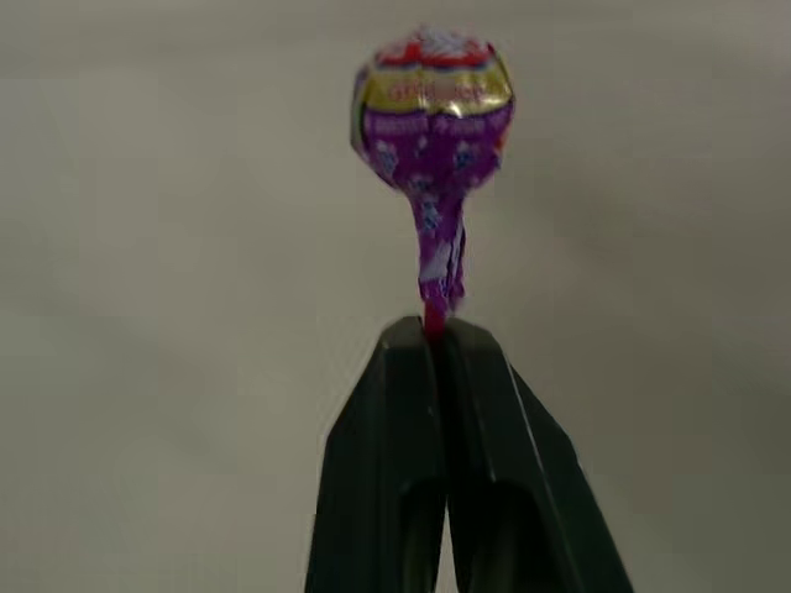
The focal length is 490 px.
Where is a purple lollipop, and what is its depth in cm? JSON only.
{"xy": [434, 106], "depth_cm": 8.3}
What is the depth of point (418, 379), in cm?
7.0
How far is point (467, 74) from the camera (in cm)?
8.5
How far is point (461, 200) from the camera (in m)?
0.090
